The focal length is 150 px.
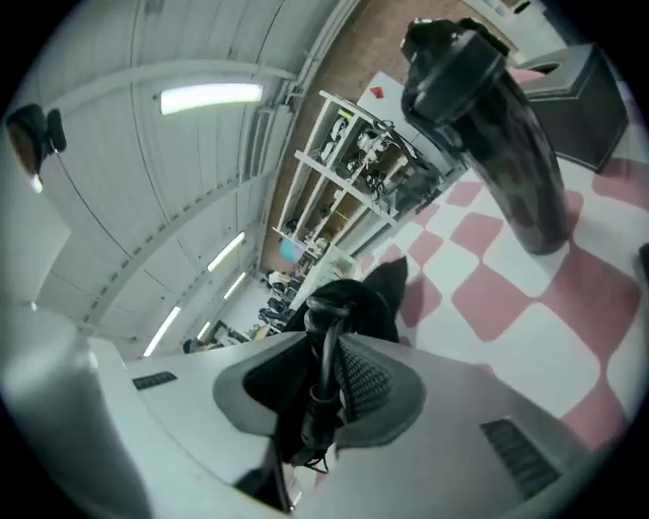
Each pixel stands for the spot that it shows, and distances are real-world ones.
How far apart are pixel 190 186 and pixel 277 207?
2.427 m

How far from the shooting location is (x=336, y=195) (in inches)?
98.29

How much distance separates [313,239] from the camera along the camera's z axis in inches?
136.99

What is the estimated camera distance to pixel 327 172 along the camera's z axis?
2210 mm

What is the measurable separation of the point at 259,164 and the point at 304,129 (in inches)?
42.33

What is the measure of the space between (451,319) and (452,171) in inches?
94.12

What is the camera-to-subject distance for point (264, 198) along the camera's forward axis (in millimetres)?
3993

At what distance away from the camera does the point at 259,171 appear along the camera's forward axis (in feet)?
8.551

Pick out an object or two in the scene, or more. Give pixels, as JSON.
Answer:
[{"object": "black cord", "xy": [328, 324]}]

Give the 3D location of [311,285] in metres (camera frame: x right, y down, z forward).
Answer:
(-0.113, 0.273, 1.521)

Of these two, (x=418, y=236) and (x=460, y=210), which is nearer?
(x=460, y=210)

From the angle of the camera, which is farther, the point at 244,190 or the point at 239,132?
the point at 244,190

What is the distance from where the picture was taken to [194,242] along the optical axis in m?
2.518

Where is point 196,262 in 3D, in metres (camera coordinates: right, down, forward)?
(-2.889, 0.087, 2.912)

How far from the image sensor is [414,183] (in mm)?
1309

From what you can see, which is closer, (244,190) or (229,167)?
(229,167)

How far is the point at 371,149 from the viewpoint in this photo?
66.68 inches

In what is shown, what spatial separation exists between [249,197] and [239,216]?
0.564m
